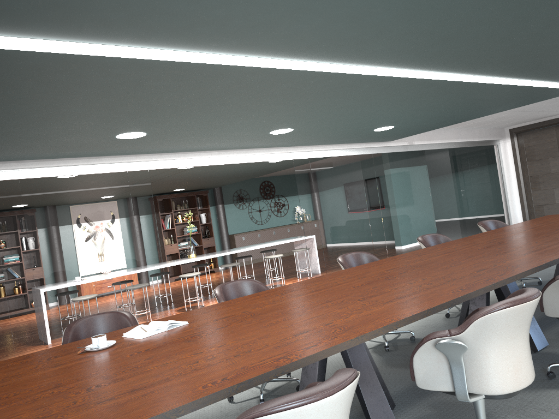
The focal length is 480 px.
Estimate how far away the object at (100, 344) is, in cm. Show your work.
Endpoints: (84, 347), (116, 341)
Actual span ≈ 15.2 cm
Apparent span = √((116 − 84)² + (347 − 341)²) = 33 px
Distance = focal length × actual span ÷ apparent span = 480 × 15.2 ÷ 33 = 221.1 cm
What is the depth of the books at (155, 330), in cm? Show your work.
Endpoints: (122, 336), (188, 323)
Actual span ≈ 34.2 cm
Apparent span = √((188 − 122)² + (336 − 323)²) = 67 px
Distance = focal length × actual span ÷ apparent span = 480 × 34.2 ÷ 67 = 245.0 cm
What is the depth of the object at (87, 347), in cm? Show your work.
Endpoints: (76, 347), (99, 347)
Actual span ≈ 10.6 cm
Apparent span = 99 − 76 = 23 px
Distance = focal length × actual span ÷ apparent span = 480 × 10.6 ÷ 23 = 221.2 cm
